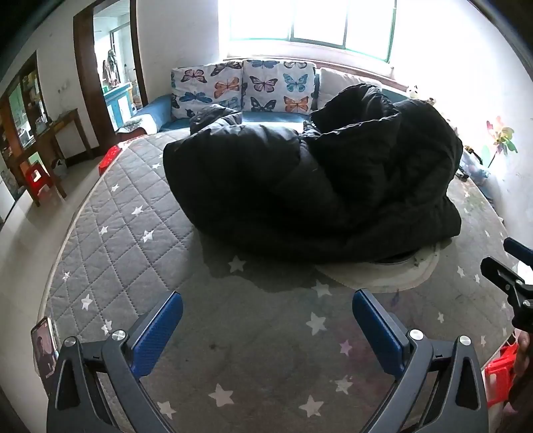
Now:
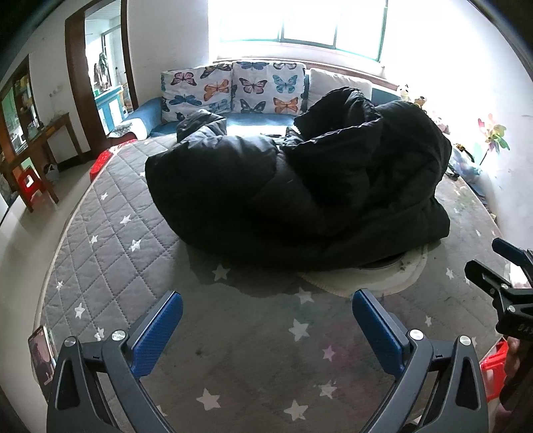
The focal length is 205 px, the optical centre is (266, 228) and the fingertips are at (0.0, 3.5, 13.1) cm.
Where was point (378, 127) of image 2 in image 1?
[397, 121]
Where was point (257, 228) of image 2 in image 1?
[277, 219]
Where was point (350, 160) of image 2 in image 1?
[371, 152]
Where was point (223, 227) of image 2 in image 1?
[242, 217]
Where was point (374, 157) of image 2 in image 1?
[392, 152]
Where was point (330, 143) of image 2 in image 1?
[352, 135]
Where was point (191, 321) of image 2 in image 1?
[204, 315]
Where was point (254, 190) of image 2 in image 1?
[277, 178]
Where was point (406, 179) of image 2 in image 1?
[421, 175]
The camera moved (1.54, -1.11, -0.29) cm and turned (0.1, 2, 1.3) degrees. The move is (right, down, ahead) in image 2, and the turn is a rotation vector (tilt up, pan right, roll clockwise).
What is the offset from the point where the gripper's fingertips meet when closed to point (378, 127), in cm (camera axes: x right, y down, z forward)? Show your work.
In image 1: (397, 121)
Lens distortion: too large to triangulate
Depth ≈ 18.6 cm
Right of the camera ≈ 12.7 cm
Down from the camera ≈ -11.5 cm
Offset = (right, down, depth) - fingertips = (12.7, -11.5, 18.6) - (0.0, 3.5, 13.1) = (12.7, -15.0, 5.5) cm
Would the fingertips close on that exact spot? no
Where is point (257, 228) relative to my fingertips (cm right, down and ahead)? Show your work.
In image 1: (277, 219)
Lens distortion: small
Without the rotation = (277, 219) rotated by (-0.1, -2, -1.3) degrees = (270, 219)
Shift in x = 270 - 257 = 13 px
Pixels from centre = 270 - 266 = 4 px
Depth = (focal length × move right - pixels from centre × move ahead) / shift = (205 × 1.54 - 4 × (-0.29)) / 13 = (315.7 - (-1.16)) / 13 = 316.86 / 13 = 24.4 cm
Right of the camera = (x - centre x) × depth / focal length = (257 - 266) × 24.4 / 205 = -1.1 cm
Down from the camera = (y - centre y) × depth / focal length = (228 - 228) × 24.4 / 205 = 0.0 cm
Offset = (right, down, depth) - fingertips = (-1.1, 0.0, 24.4) - (0.0, 3.5, 13.1) = (-1.1, -3.5, 11.3) cm
Would the fingertips close on that exact spot? no
